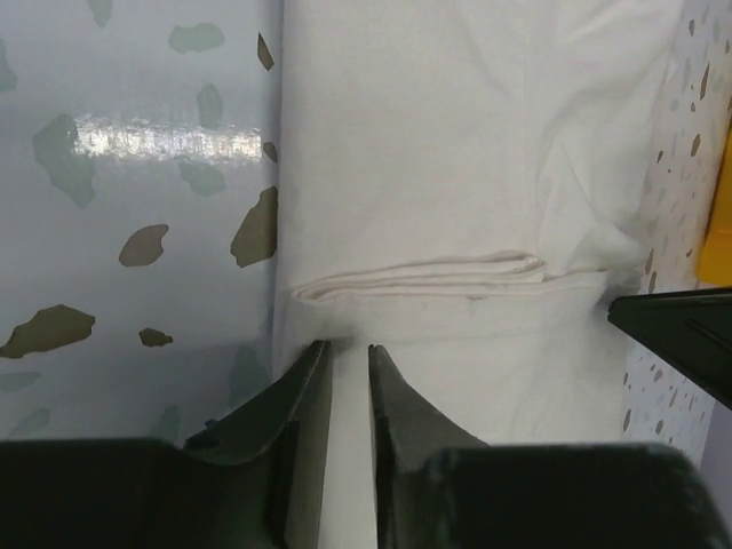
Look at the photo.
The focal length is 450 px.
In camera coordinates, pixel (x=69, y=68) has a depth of 98 mm.
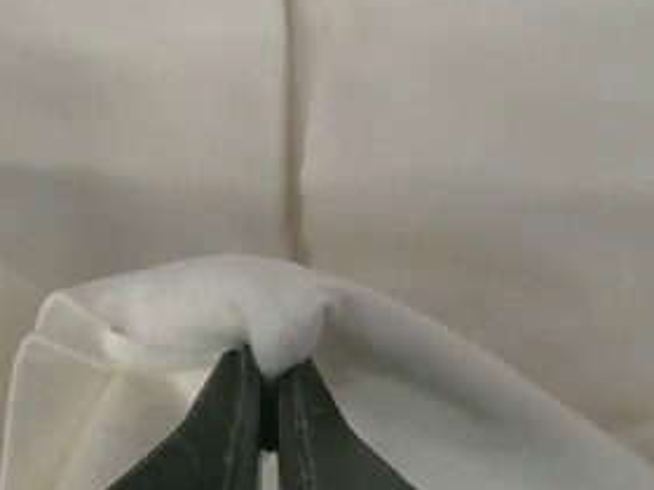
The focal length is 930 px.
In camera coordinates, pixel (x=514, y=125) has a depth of 205 mm.
